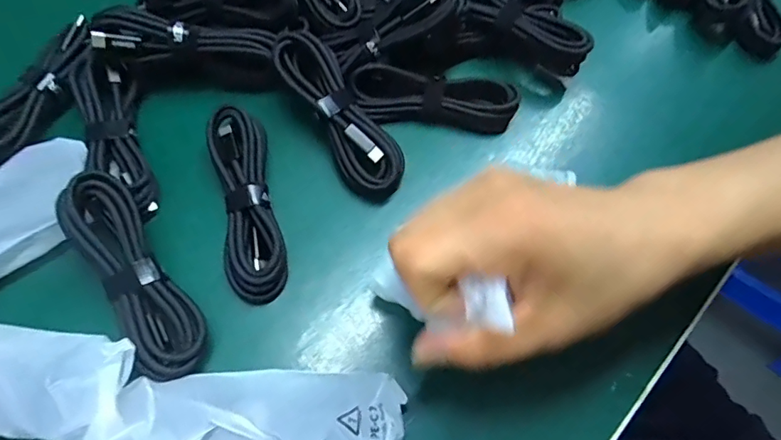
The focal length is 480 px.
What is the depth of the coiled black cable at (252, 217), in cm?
27.4
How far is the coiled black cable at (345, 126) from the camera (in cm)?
28.9
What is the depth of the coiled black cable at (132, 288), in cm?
24.3
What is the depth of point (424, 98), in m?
0.303
